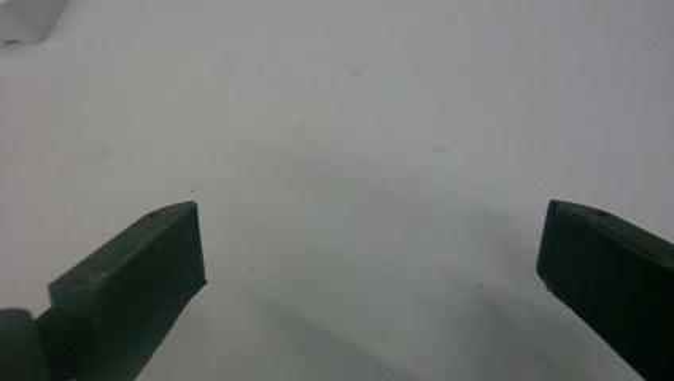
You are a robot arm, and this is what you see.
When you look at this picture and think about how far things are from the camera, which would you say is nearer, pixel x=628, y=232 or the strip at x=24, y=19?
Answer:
pixel x=628, y=232
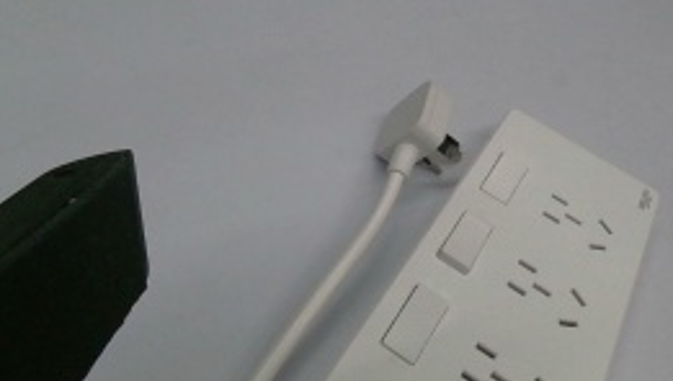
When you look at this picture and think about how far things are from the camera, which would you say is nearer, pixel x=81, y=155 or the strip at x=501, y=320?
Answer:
the strip at x=501, y=320
